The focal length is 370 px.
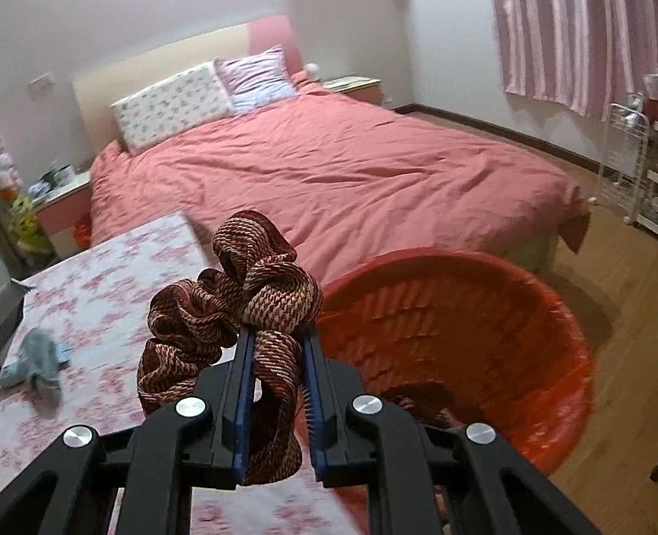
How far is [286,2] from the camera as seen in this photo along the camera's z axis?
2.045m

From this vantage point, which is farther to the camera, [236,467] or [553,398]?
[553,398]

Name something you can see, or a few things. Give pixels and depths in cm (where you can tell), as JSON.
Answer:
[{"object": "pink cover", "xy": [341, 177], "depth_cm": 115.3}, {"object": "orange trash bin", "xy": [490, 333], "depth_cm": 39.8}, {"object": "brown striped scrunchie", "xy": [233, 320]}]

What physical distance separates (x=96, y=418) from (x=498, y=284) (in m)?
0.413

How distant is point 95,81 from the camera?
1644mm

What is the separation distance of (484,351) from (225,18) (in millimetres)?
2407

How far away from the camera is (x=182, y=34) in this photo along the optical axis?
5.982 feet

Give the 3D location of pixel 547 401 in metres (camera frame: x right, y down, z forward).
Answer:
(0.178, 0.109, 0.246)

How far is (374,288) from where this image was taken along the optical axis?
0.401m

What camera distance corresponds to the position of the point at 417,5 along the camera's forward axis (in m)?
2.358

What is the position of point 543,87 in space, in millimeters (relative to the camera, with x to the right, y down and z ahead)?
(1410, -1090, 1856)

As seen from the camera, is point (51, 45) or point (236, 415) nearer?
point (236, 415)

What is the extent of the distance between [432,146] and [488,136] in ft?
5.149

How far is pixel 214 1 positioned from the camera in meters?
1.811

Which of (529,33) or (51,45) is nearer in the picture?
(51,45)

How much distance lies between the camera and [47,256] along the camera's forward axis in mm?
1830

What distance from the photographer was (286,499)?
0.206 meters

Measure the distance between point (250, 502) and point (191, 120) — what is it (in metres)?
2.056
